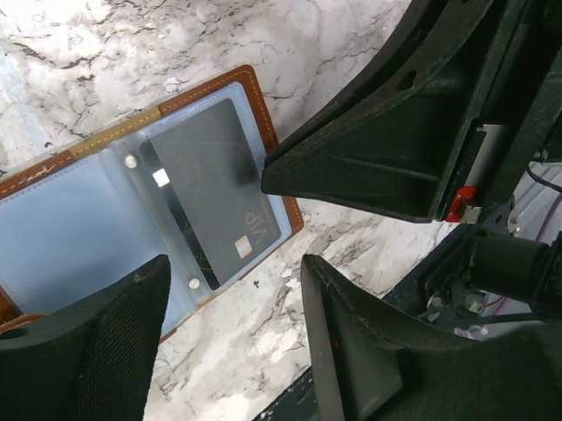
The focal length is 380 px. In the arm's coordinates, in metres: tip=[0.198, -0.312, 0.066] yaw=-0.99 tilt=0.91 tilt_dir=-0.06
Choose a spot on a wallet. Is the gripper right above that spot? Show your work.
Wallet: at (145, 193)
Where the gripper would land: (180, 239)
Error right in the picture ≈ -0.016 m
Error up in the picture ≈ 0.023 m
Picture right, in the arm's axes = (cos(yaw), sin(yaw)) = (cos(-0.99), sin(-0.99)) = (0.549, -0.836)
Picture up, in the arm's axes = (-sin(yaw), cos(yaw)) = (0.836, 0.549)
Move = error right × picture right + error up × picture up = -0.016 × (0.549, -0.836) + 0.023 × (0.836, 0.549) = (0.010, 0.026) m
Target = tip + move = (0.198, -0.312) + (0.010, 0.026) = (0.208, -0.286) m
Distance to move = √(0.010² + 0.026²) = 0.028 m
Lined up (within 0.02 m)? 0.028 ≥ 0.02, so no
